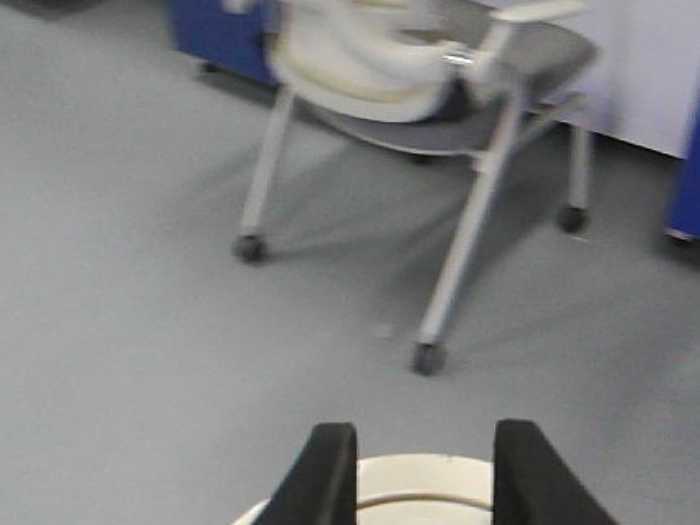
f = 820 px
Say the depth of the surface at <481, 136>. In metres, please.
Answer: 1.28 m
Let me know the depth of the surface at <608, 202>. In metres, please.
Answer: 1.78 m
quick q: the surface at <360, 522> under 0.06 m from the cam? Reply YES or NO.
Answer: NO
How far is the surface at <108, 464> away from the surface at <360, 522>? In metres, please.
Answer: 1.28 m
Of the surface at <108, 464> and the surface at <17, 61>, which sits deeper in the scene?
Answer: the surface at <17, 61>
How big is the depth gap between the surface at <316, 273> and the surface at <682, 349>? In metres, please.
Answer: 0.25 m
